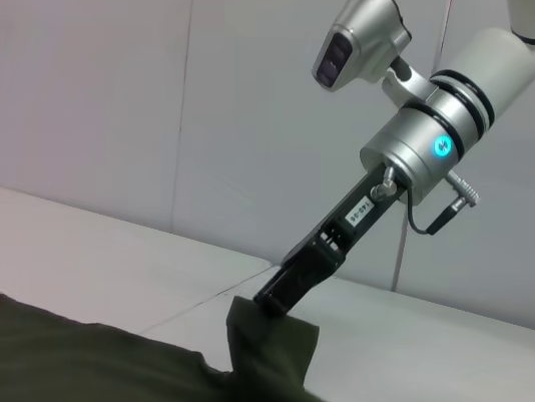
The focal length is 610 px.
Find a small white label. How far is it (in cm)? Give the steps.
Location: (364, 208)
Endpoints: (349, 223), (370, 200)
Size in the image = √((370 - 349)² + (223 - 200)²) = 31 px
Real size ≈ 2.4 cm
Depth = focal length · real size / size in the image = 610 · 2.4 / 31 = 47.2 cm
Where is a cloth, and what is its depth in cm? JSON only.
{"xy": [87, 388], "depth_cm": 49.0}
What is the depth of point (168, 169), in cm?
96.6
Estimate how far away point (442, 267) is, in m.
0.838
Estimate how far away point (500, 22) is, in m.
0.760
